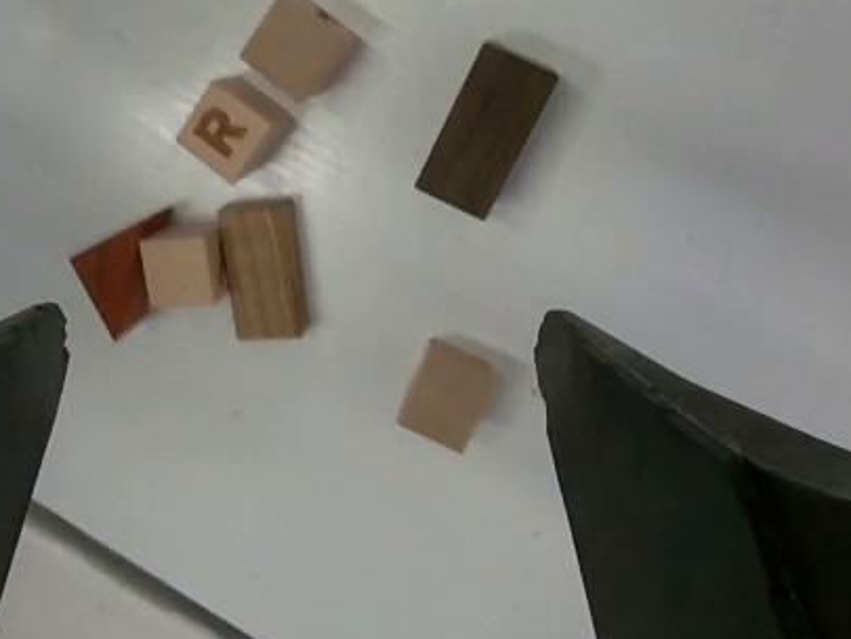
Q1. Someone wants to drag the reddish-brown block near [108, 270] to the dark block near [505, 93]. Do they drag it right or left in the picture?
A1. right

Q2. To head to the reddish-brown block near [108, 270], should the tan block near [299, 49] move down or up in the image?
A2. down

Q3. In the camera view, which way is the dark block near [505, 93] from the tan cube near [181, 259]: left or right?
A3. right

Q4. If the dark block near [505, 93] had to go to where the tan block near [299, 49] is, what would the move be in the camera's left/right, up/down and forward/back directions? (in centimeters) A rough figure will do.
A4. left by 7, up by 2 and forward by 1

